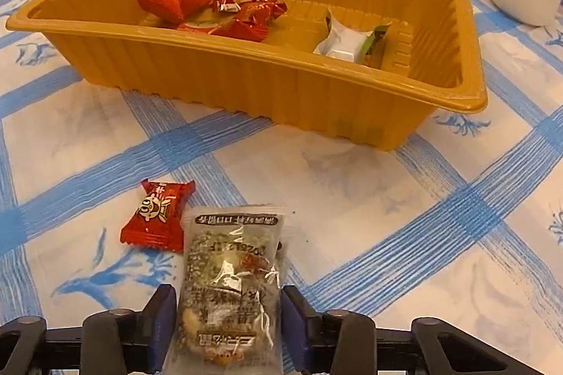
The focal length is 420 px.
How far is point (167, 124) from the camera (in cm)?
24.4
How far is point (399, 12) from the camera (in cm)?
30.1
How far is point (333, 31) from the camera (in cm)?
25.2
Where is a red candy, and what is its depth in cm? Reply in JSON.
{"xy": [155, 226], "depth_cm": 18.7}
